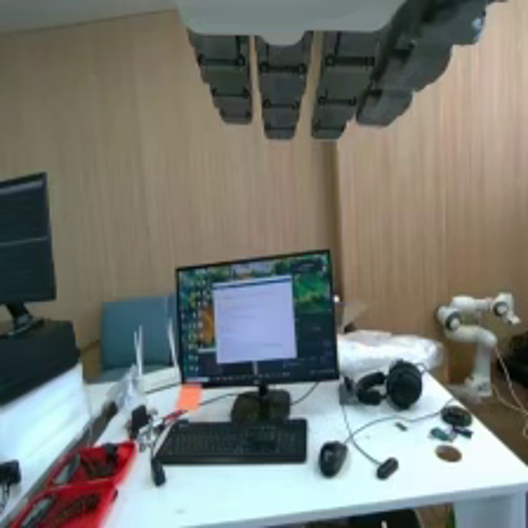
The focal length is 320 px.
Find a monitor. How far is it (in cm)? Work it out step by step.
Position in the image: (262, 324)
Opposite edges: (180, 340), (333, 330)
Size in pixels = sqrt((333 - 180)^2 + (340 - 330)^2) = 153 px
Actual size: about 52.5 cm
Depth = focal length * actual size / size in pixels = 320 * 52.5 / 153 = 109.8 cm
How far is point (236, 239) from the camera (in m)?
2.742
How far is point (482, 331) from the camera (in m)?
2.398
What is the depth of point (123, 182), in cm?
271.3
